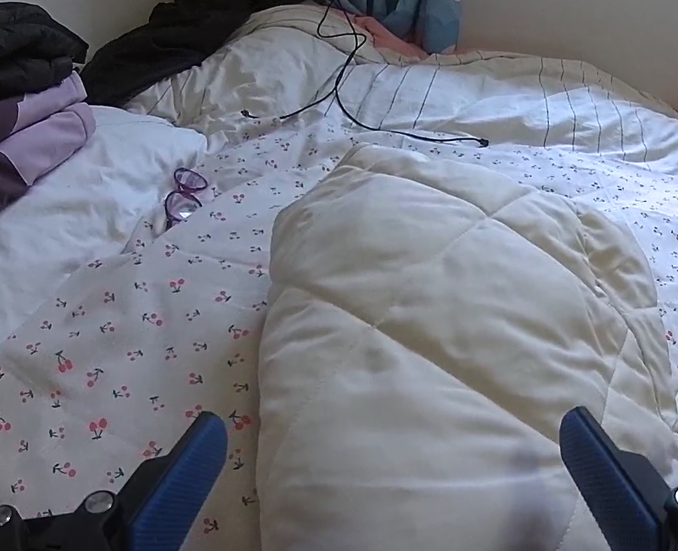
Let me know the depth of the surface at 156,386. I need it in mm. Estimated at 286 mm.
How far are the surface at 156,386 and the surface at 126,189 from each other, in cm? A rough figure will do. Estimated: 27 cm.
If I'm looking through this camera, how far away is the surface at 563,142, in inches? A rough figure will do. Looks like 25 in.
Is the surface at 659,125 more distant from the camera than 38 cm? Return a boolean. True
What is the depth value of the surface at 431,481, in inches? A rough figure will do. Around 4 in.
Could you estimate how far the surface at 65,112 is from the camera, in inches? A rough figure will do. Approximately 15 in.
